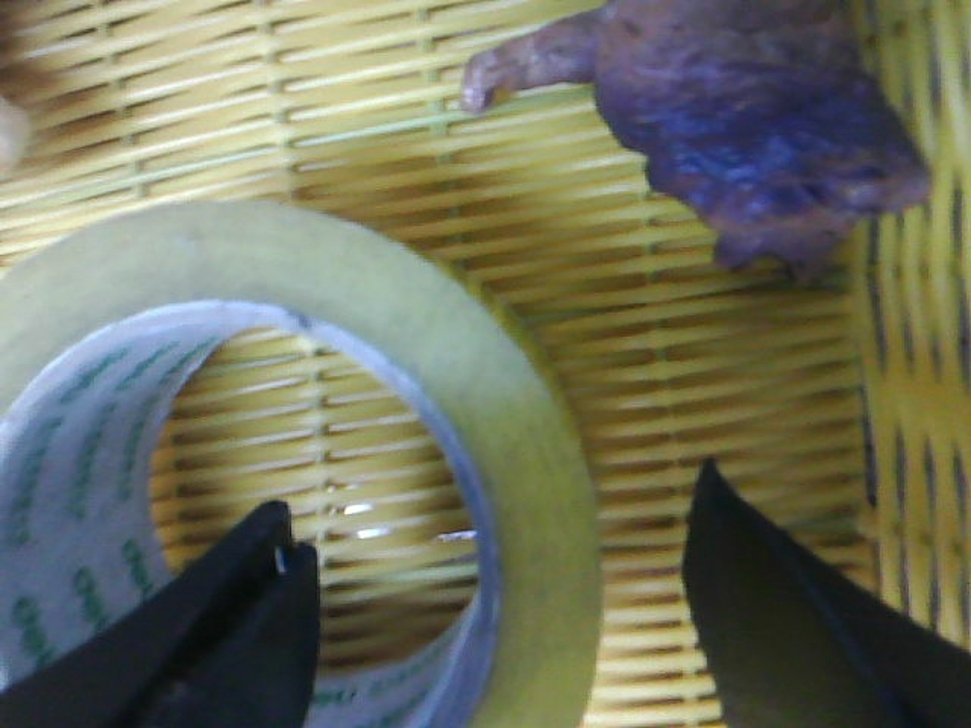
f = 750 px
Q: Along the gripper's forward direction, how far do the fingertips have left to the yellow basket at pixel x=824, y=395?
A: Around 3.6 centimeters to go.
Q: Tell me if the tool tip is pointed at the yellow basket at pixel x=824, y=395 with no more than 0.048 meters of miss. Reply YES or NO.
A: NO
